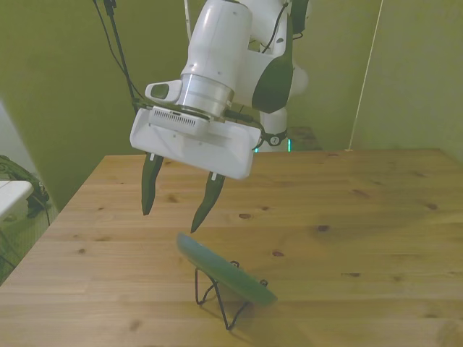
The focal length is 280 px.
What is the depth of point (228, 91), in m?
0.408
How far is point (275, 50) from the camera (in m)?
0.521
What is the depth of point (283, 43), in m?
0.522
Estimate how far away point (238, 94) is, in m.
0.488
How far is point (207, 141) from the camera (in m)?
0.413
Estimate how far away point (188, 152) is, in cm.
42.0
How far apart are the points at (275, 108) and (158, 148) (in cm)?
21.3
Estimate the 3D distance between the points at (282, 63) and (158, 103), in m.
0.214
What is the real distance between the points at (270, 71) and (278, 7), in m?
0.200
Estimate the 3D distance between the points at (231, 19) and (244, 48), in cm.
4.1
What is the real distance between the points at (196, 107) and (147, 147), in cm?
10.8
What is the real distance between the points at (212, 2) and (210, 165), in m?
0.229
